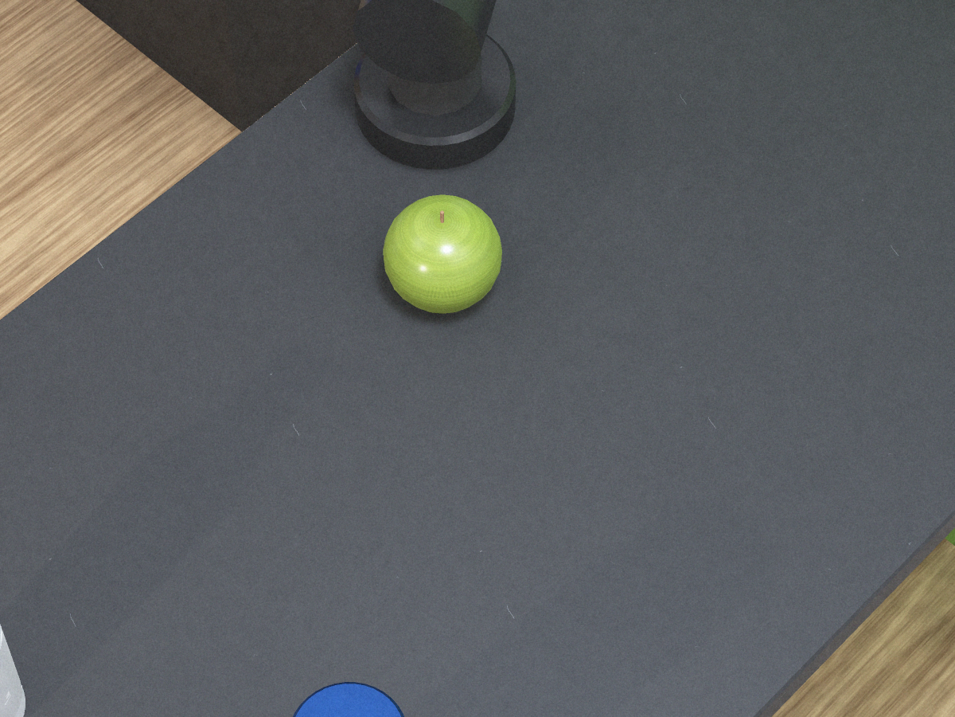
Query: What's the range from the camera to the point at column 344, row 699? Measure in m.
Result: 1.34 meters
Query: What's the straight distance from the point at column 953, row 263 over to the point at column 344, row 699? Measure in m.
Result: 0.58 meters
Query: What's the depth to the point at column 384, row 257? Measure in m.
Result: 1.61 meters
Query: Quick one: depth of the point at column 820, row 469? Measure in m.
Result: 1.57 meters
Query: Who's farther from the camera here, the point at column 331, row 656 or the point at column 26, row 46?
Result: the point at column 26, row 46
